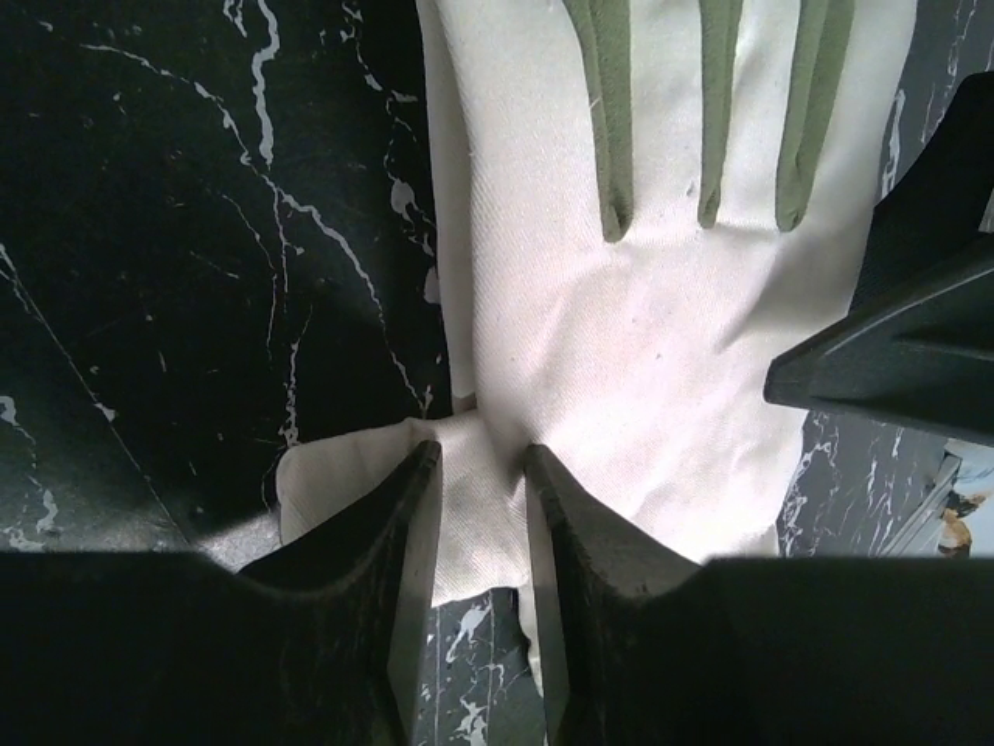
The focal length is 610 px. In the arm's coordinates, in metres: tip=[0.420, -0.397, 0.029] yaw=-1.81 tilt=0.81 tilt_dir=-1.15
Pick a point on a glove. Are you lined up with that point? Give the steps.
Glove: pixel (651, 342)
Spot straight below the gripper: (482, 454)
Gap right in the picture ~ 0.047 m
Gap up in the picture ~ 0.021 m
Picture right, in the arm's axes = (cos(yaw), sin(yaw)) = (cos(-1.81), sin(-1.81)) = (-0.237, -0.972)
Picture up, in the arm's axes = (-sin(yaw), cos(yaw)) = (0.972, -0.237)
Move = gap right * picture right + gap up * picture up = 0.047 * (-0.237, -0.972) + 0.021 * (0.972, -0.237) = (0.009, -0.051) m
New position = tip + move = (0.420, -0.397) + (0.009, -0.051) = (0.429, -0.448) m
Length of the move = sqrt(0.009**2 + (-0.051)**2) = 0.052 m
Lined up (within 0.02 m)? 0.052 >= 0.02, so no
